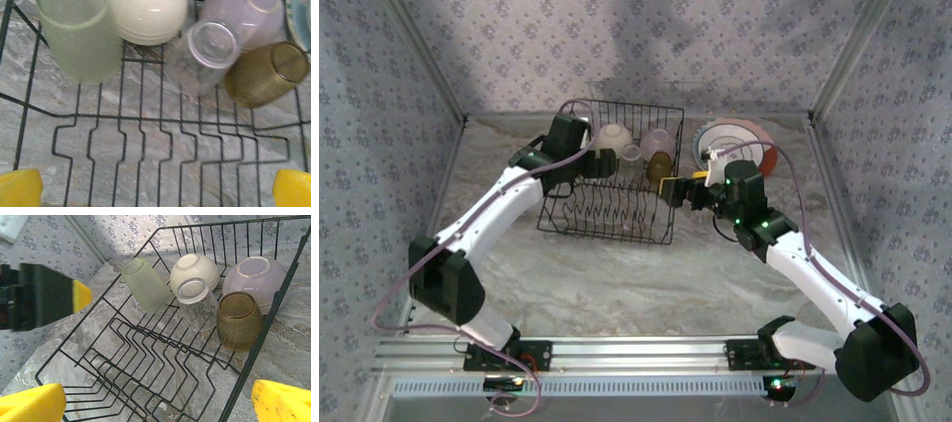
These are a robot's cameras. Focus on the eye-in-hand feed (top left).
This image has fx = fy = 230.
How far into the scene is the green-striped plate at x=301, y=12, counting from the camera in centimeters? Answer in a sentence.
It's about 38.1 cm away.
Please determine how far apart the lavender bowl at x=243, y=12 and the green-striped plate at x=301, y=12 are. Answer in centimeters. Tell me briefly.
Close to 17.3 cm.
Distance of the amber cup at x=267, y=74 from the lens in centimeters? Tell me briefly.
Roughly 24.9 cm.
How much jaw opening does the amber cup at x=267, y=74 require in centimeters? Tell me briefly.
Best guess: 6.3 cm.
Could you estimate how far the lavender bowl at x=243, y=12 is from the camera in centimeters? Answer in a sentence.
It's roughly 28.1 cm from the lens.
